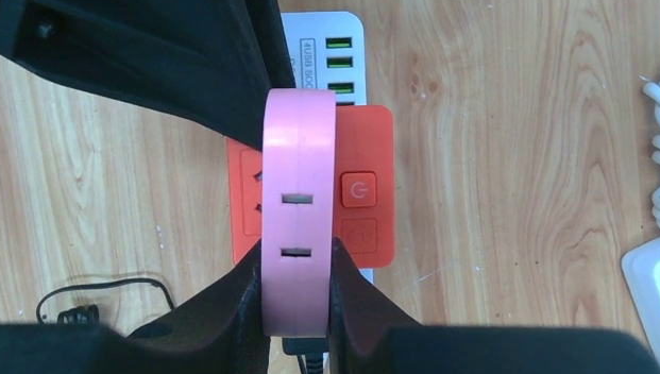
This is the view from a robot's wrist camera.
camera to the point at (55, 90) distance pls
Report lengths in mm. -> 236 millimeters
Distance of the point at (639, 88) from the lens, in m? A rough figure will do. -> 0.27 meters
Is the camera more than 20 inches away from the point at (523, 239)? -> no
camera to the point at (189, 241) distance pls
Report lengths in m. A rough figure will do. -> 0.25 meters
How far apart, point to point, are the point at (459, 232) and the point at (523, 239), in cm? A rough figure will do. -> 4 centimeters
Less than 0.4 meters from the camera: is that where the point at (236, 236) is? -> yes
